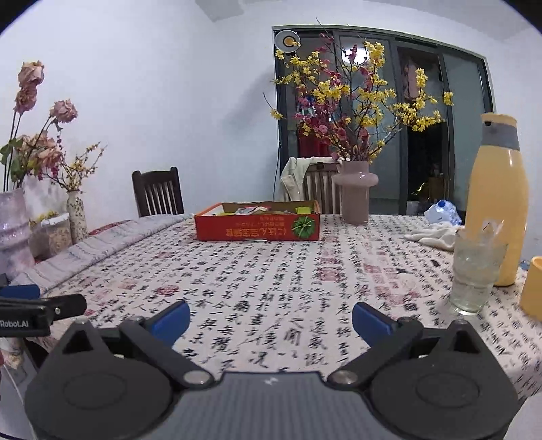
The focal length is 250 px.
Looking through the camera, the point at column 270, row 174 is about 212.9 centimeters away.
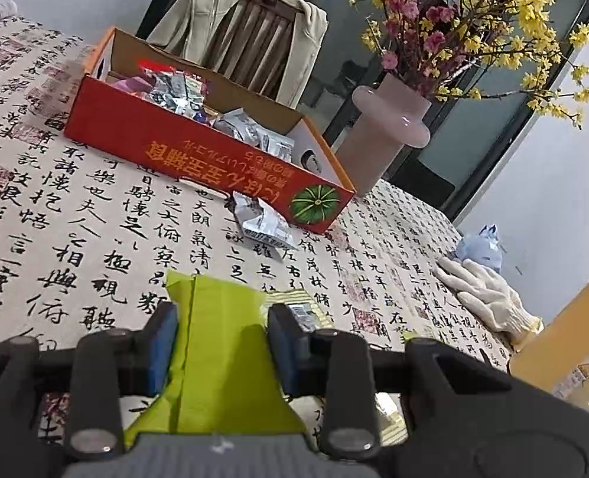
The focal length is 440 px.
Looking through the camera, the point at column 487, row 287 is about 65.7 centimeters away.
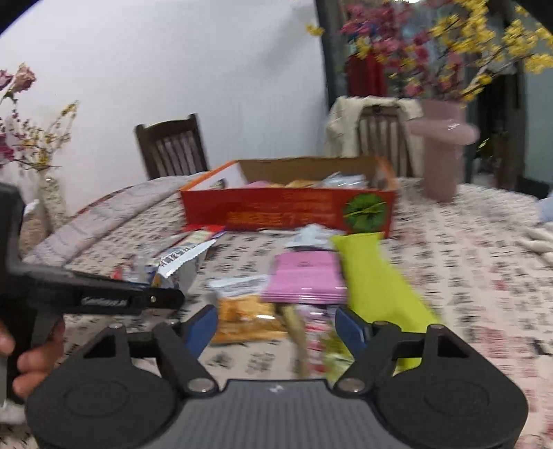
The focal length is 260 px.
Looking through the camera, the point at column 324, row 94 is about 157.5 centimeters away.
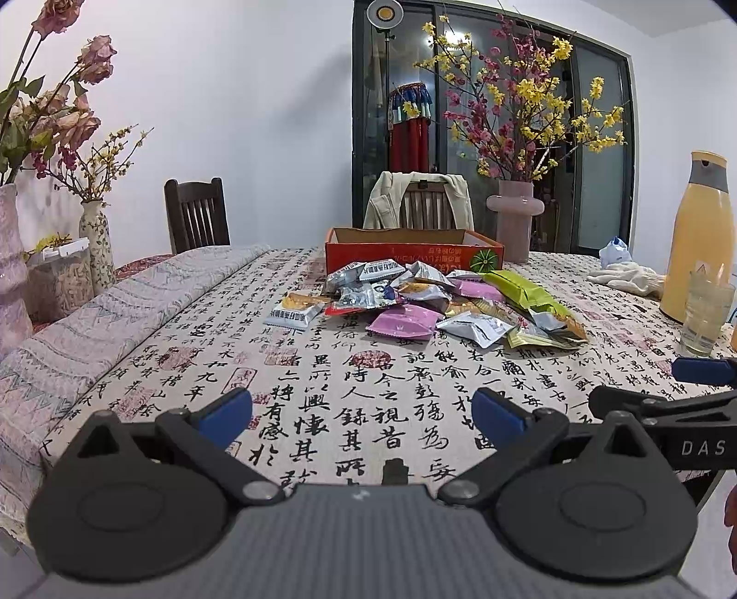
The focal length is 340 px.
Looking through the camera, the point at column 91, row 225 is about 48.6 centimeters away.
